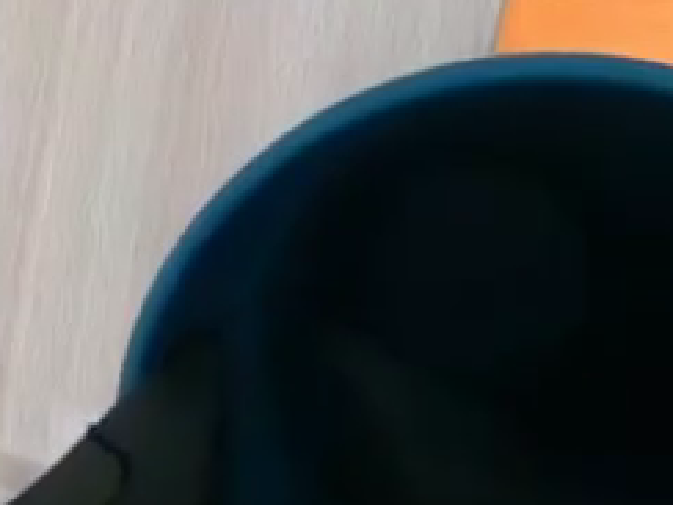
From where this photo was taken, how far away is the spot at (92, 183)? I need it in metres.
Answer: 0.223 m
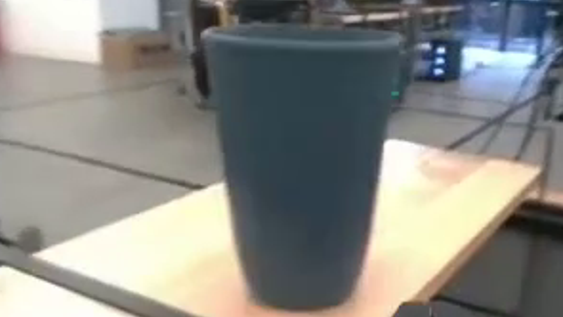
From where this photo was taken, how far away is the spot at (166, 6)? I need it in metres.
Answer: 7.181 m
